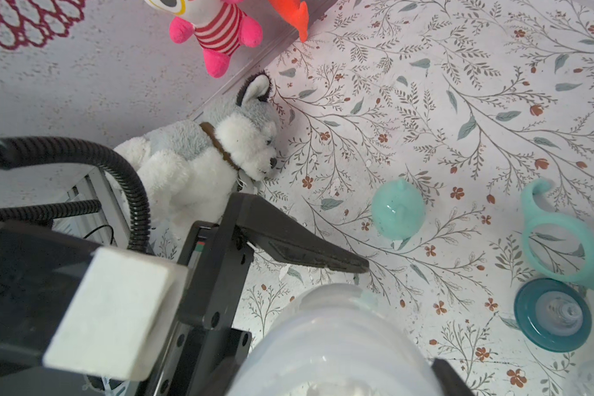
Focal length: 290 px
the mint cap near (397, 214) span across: 6.5 cm
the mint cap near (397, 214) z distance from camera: 33.8 cm
